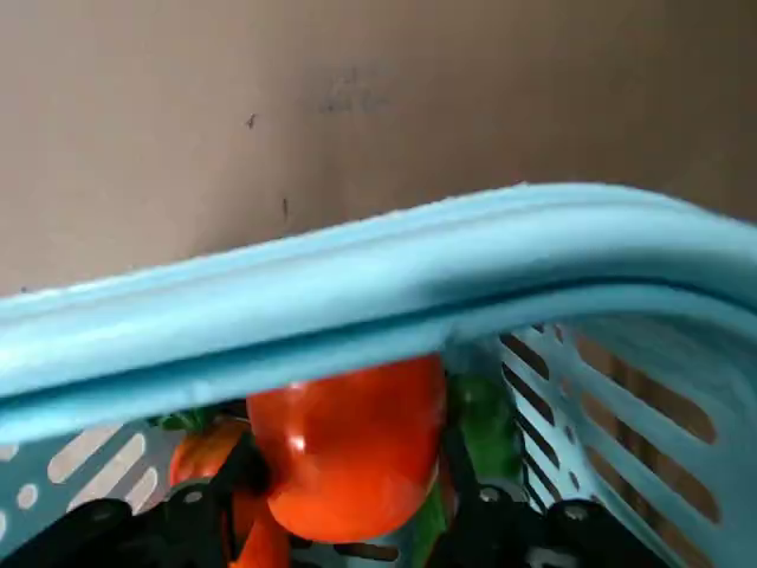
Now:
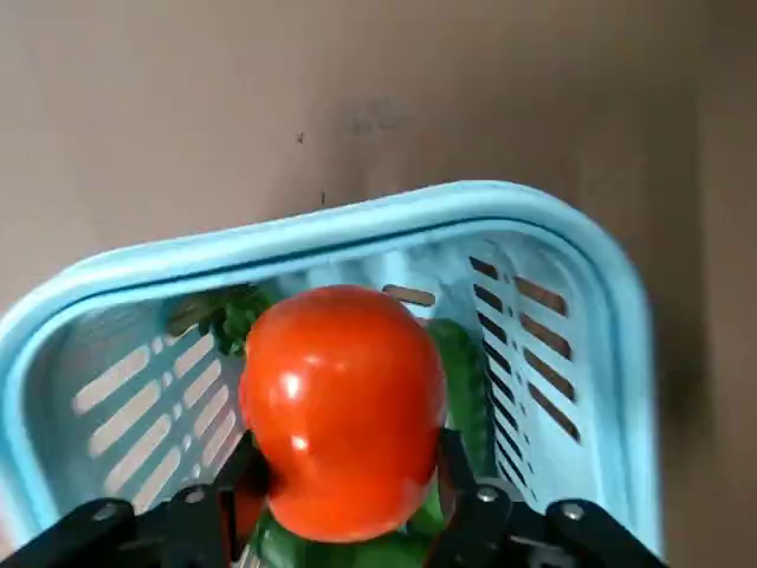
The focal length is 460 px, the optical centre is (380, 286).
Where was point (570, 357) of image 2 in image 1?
[715, 518]
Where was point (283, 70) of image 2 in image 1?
[222, 23]
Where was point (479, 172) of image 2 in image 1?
[504, 167]
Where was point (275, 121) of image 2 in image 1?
[213, 97]
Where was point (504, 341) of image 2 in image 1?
[551, 420]
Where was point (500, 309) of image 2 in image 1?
[545, 374]
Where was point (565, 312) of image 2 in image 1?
[712, 438]
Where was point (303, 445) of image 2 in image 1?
moved
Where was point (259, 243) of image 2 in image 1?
[7, 357]
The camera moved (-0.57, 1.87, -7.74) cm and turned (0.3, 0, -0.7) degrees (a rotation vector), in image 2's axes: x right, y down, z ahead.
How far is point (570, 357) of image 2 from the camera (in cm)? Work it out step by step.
Match in image 1: (715, 518)
Lens distortion: small
With the camera's turn undone = (715, 518) rotated by (-0.3, 0, 0.7) degrees = (713, 525)
Disparity in y = 525 - 357 = 168 px
Pixels from centre = 525 - 286 = 239 px
Depth = (focal length · move down - pixels from centre · move ahead) / disparity = (460 · 1.87 - 239 · (-7.74)) / 168 = (860.2 - (-1849.86)) / 168 = 2710.06 / 168 = 16.1 cm
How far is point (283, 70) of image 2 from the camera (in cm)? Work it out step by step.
Match in image 1: (222, 23)
Lens distortion: small
With the camera's turn undone = (222, 23) rotated by (-0.3, 0, 0.7) degrees = (226, 24)
Disparity in x = 226 - 283 = -57 px
Pixels from centre = 226 - 380 = -154 px
Depth = (focal length · move right - pixels from centre · move ahead) / disparity = (460 · (-0.57) - (-154) · (-7.74)) / (-57) = (-262.2 - 1191.96) / (-57) = -1454.16 / (-57) = 25.5 cm
